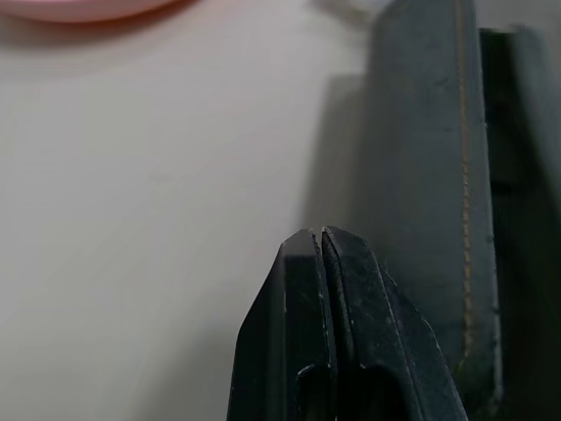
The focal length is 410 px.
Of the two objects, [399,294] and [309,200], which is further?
[309,200]

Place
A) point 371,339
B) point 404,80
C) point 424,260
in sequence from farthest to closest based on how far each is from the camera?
1. point 404,80
2. point 424,260
3. point 371,339

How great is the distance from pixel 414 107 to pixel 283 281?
0.246 ft

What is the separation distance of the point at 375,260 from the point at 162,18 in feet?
0.698

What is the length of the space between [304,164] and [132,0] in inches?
5.32

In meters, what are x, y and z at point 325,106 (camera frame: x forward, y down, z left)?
(0.187, -0.048, -0.021)

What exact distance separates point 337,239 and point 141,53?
183 millimetres

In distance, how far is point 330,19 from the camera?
21.6 cm

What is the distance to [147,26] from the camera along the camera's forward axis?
22.7cm

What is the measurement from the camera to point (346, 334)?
0.062 meters

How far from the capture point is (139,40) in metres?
0.221

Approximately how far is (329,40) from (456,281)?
0.542 feet

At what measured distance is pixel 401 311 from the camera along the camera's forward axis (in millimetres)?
67

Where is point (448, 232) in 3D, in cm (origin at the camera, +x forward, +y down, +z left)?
(8.8, 0.5, -3.7)

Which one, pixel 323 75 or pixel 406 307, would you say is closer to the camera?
pixel 406 307

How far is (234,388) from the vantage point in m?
0.058

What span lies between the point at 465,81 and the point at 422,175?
30 millimetres

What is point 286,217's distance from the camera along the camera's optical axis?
0.159 meters

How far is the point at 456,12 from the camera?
122mm

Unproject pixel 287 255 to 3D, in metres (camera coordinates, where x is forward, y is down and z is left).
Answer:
(0.076, 0.009, -0.001)

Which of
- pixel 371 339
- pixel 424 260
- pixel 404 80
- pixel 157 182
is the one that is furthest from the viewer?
pixel 157 182

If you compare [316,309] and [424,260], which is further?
[424,260]

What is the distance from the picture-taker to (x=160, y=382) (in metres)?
0.126
